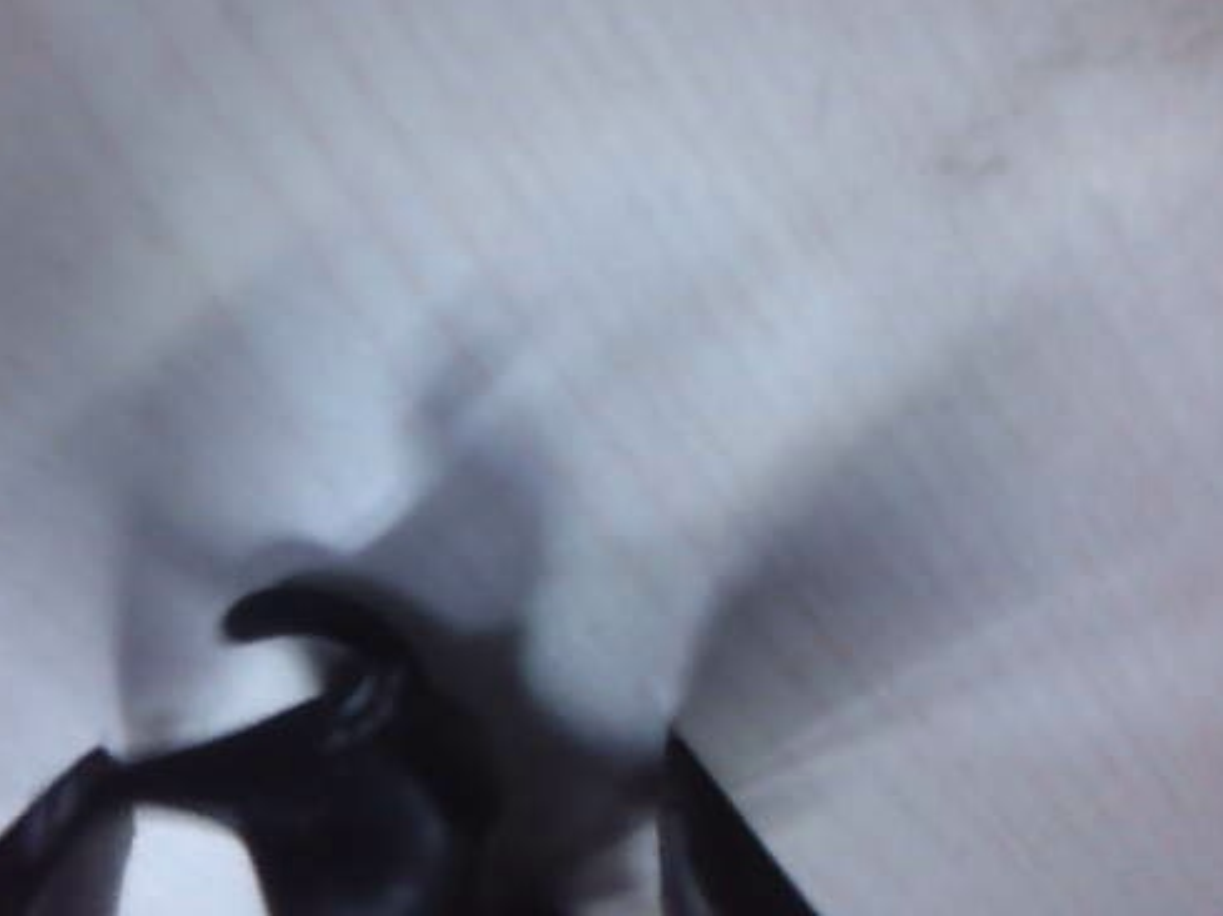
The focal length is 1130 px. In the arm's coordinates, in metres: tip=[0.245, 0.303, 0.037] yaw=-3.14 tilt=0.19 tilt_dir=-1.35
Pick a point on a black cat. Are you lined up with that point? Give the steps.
Black cat: at (348, 767)
Spot straight below the gripper: (402, 745)
Gap right in the image ≈ -0.005 m
Gap up in the image ≈ -0.001 m
Image right, in the arm's axes = (cos(yaw), sin(yaw)) = (cos(-3.14), sin(-3.14)) = (-1.000, -0.002)
Image up, in the arm's axes = (-sin(yaw), cos(yaw)) = (0.002, -1.000)
Move = gap right · image right + gap up · image up = -0.005 · (-1.000, -0.002) + (-0.001) · (0.002, -1.000) = (0.005, 0.001) m
Target = tip + move = (0.245, 0.303) + (0.005, 0.001) = (0.250, 0.304) m
Distance to move = √(0.005² + 0.001²) = 0.005 m
Lined up (within 0.02 m)? 0.005 < 0.02, so yes
